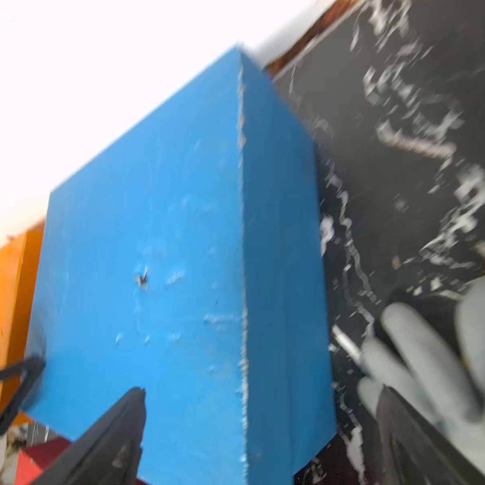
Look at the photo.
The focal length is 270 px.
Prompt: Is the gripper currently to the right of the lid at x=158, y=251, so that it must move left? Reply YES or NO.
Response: YES

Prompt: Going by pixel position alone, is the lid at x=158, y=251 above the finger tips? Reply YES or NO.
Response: YES

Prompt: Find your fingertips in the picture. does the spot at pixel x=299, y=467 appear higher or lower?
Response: lower

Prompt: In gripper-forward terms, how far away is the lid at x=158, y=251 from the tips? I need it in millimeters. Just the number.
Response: 101

